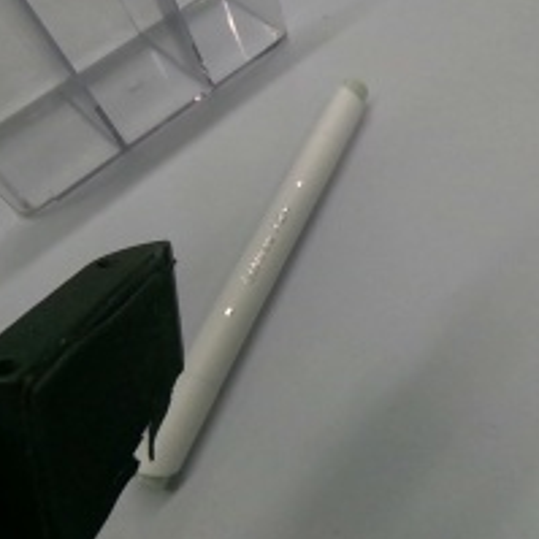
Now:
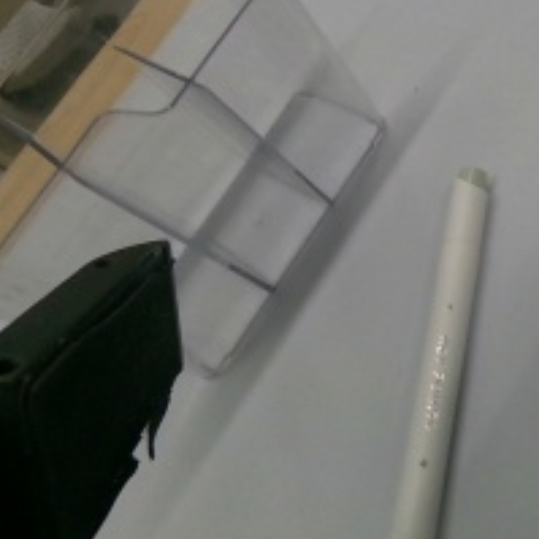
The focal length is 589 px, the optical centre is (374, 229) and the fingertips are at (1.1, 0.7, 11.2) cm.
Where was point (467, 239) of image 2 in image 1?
[334, 135]
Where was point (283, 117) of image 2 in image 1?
[193, 4]
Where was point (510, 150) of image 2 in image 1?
[398, 83]
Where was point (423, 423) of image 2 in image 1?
[242, 276]
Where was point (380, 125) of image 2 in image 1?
[281, 36]
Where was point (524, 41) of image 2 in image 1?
[433, 3]
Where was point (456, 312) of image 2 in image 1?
[305, 191]
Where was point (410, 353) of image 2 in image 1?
[250, 219]
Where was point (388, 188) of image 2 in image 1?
[272, 88]
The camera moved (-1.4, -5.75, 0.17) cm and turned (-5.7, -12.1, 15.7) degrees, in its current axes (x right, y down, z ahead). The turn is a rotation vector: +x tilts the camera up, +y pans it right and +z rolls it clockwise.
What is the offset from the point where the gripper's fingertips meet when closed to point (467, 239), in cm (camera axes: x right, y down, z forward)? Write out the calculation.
Match in image 1: (334, 135)
Lens distortion: small
Without the rotation = (334, 135) rotated by (5.7, 12.1, -15.7) degrees = (425, 71)
Disparity in y = 71 - 239 = -168 px
Pixels from centre = 71 - 229 = -158 px
Depth = (focal length · move down - pixels from centre · move ahead) / disparity = (589 · (-5.75) - (-158) · 0.17) / (-168) = (-3386.75 - (-26.86)) / (-168) = -3359.89 / (-168) = 20.0 cm
Right of the camera = (x - centre x) · depth / focal length = (467 - 374) · 20.0 / 589 = 3.2 cm
Down from the camera = (y - centre y) · depth / focal length = (239 - 229) · 20.0 / 589 = 0.3 cm
From the fingertips = (right, down, depth) - fingertips = (3.2, 0.3, 20.0) - (1.1, 0.7, 11.2) = (2.1, -0.4, 8.8) cm
Is that point where the fingertips would close? no
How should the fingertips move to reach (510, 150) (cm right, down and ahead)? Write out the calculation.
Match in image 1: (398, 83)
Lens distortion: small
Without the rotation = (398, 83) rotated by (5.7, 12.1, -15.7) degrees = (475, -4)
Disparity in y = -4 - 150 = -154 px
Pixels from centre = -4 - 229 = -233 px
Depth = (focal length · move down - pixels from centre · move ahead) / disparity = (589 · (-5.75) - (-233) · 0.17) / (-154) = (-3386.75 - (-39.61)) / (-154) = -3347.14 / (-154) = 21.7 cm
Right of the camera = (x - centre x) · depth / focal length = (510 - 374) · 21.7 / 589 = 5.0 cm
Down from the camera = (y - centre y) · depth / focal length = (150 - 229) · 21.7 / 589 = -2.9 cm
From the fingertips = (right, down, depth) - fingertips = (5.0, -2.9, 21.7) - (1.1, 0.7, 11.2) = (3.9, -3.6, 10.5) cm
Is that point where the fingertips would close? no
